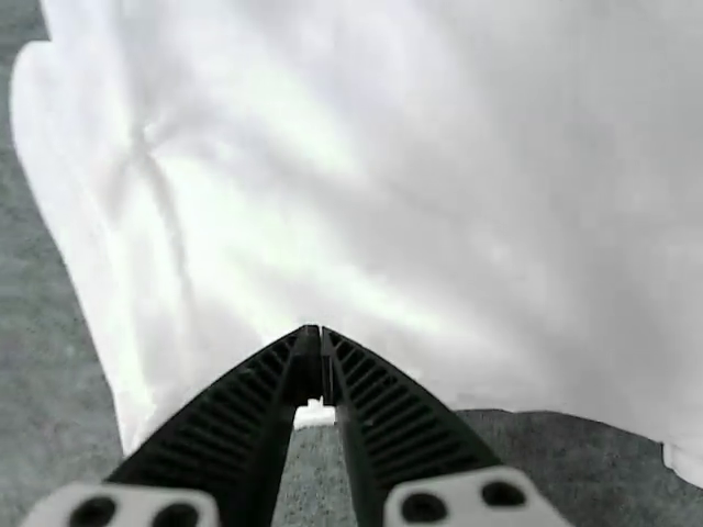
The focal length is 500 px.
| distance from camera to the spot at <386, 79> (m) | 0.15 |
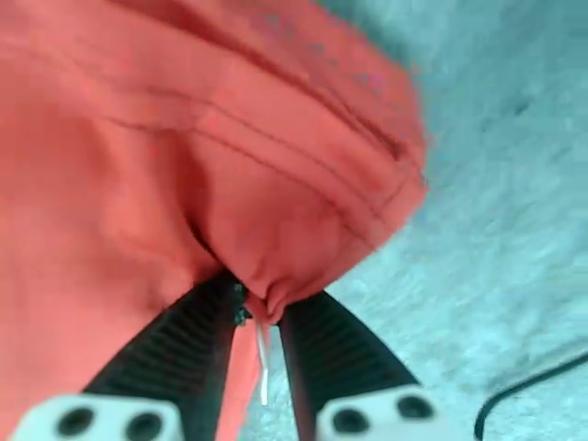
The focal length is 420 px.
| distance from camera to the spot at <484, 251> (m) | 0.15 |
